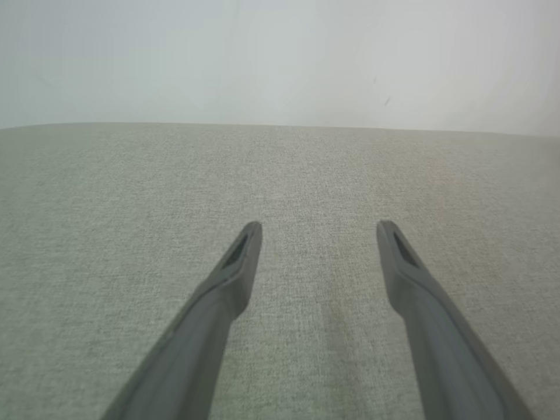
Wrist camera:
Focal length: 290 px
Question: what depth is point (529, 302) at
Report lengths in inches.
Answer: around 5.9 in

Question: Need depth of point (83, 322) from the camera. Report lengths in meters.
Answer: around 0.148 m

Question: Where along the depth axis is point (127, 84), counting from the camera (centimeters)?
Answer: around 49.7 cm

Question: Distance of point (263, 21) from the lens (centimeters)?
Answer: around 45.5 cm

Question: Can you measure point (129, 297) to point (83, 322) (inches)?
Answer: around 0.9 in

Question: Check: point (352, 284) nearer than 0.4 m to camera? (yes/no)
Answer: yes

